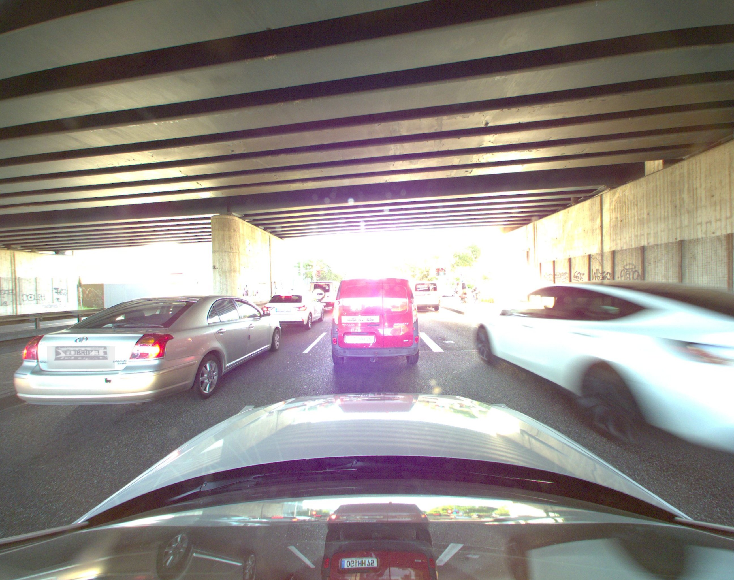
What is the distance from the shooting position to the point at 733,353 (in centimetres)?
195

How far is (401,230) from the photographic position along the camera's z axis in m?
18.7

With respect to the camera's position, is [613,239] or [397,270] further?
[397,270]

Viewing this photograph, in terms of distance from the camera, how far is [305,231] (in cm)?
1792

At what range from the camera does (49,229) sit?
52.6ft

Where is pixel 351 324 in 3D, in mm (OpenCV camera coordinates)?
(-398, 681, 5183)

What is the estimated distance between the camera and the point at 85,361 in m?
3.02

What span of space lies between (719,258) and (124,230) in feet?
83.7

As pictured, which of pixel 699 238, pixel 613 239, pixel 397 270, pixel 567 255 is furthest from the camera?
pixel 397 270

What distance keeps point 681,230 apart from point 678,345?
8333 millimetres

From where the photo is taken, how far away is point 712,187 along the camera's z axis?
6.85 meters

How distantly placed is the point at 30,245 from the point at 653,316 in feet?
109

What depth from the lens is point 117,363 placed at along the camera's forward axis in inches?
120

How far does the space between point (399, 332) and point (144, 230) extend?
1842cm

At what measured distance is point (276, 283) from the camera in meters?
17.5

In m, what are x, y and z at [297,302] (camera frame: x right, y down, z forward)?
(-2.73, 0.52, 10.02)

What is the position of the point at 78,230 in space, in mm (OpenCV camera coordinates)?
(-16954, -3324, 15874)

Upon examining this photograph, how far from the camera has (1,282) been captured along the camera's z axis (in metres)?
19.1

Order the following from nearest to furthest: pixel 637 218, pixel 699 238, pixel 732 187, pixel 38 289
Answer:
pixel 732 187, pixel 699 238, pixel 637 218, pixel 38 289

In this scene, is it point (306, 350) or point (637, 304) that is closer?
point (637, 304)

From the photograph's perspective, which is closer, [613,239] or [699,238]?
[699,238]

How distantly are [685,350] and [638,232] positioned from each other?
9.25 metres

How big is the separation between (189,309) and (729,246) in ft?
37.6
